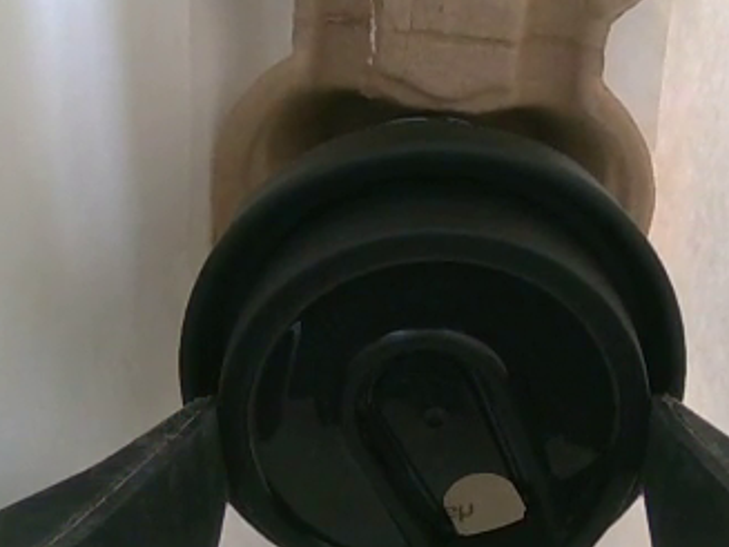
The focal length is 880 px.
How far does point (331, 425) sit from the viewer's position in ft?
0.46

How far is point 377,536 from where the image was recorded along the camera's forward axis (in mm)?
148

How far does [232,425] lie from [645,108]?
0.341 feet

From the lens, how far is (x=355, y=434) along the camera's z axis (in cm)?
13.9

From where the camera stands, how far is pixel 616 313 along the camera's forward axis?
0.13 metres

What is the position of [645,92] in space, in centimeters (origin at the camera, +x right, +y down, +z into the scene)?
(5.7, -3.7, 17.6)

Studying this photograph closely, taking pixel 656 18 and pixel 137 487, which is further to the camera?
pixel 656 18

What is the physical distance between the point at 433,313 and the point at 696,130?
0.243ft

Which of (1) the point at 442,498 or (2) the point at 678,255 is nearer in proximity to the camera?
(1) the point at 442,498

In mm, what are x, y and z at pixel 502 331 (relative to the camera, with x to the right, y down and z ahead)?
(21, 9, 134)

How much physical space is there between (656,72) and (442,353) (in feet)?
0.26

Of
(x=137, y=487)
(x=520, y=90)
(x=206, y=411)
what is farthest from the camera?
(x=520, y=90)

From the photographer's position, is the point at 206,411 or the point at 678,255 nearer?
the point at 206,411

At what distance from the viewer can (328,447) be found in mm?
142

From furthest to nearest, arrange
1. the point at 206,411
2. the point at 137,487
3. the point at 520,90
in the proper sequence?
the point at 520,90 → the point at 206,411 → the point at 137,487

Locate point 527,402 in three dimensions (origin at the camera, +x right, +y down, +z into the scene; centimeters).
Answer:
(2.6, 2.1, 13.7)

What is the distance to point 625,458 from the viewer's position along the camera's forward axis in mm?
137

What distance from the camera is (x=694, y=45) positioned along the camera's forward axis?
16.7cm

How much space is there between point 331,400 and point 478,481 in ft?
0.09

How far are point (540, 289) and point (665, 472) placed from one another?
33 mm

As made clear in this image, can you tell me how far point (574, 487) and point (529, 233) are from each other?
4.3 cm

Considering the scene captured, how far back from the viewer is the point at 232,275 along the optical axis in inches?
5.74

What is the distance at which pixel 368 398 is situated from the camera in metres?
0.14
